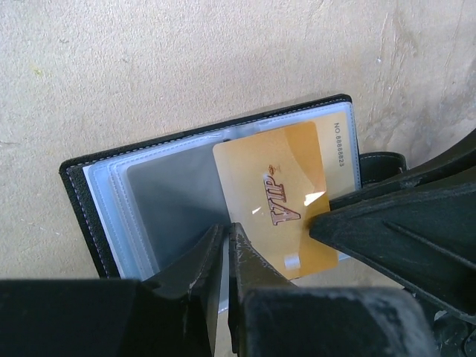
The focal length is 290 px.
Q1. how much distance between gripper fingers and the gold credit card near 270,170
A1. 0.038 m

